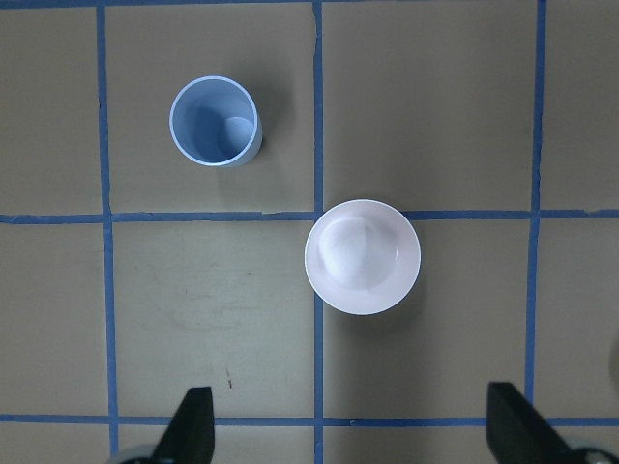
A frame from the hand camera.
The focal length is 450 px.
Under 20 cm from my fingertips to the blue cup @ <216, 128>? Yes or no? No.
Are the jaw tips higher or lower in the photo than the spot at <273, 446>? Higher.
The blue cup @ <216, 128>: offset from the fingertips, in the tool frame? Left 12.1 cm / up 13.5 cm / forward 35.1 cm.
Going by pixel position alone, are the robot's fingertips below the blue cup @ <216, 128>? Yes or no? Yes.
